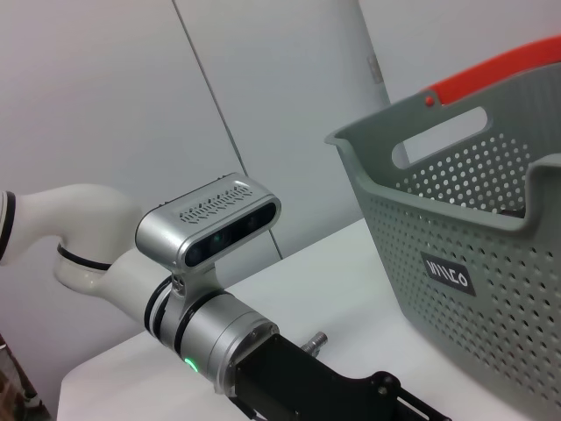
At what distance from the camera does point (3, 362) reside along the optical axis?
3.18 m

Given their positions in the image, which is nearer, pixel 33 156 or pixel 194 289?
pixel 194 289

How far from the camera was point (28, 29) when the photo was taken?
2.354 ft

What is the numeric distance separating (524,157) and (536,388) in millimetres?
315

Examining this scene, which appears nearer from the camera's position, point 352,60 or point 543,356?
point 543,356

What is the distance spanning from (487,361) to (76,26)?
0.67m

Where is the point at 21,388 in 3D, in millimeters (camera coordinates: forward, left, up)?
(2928, 1445, -966)

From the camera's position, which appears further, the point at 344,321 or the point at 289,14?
the point at 289,14

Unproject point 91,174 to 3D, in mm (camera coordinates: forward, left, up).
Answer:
(772, 281, 54)

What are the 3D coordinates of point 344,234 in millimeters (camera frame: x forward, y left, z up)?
(836, -92, -35)

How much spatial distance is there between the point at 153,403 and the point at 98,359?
229 millimetres

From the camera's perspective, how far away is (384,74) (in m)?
0.84

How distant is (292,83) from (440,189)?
1.195 ft

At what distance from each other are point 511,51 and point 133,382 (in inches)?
22.30

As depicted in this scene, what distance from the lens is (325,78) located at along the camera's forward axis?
852mm

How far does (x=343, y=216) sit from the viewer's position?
0.90m

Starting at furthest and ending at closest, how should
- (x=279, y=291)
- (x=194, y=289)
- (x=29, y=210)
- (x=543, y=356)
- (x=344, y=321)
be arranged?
(x=279, y=291)
(x=344, y=321)
(x=29, y=210)
(x=194, y=289)
(x=543, y=356)

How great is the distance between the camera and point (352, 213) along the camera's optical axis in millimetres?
907

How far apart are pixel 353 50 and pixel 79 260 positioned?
1.851 ft

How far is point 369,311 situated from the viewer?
0.58m

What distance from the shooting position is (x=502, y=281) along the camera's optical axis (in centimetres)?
30.2

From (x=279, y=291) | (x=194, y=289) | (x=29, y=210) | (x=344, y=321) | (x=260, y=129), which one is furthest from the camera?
(x=260, y=129)

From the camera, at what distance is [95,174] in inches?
30.45
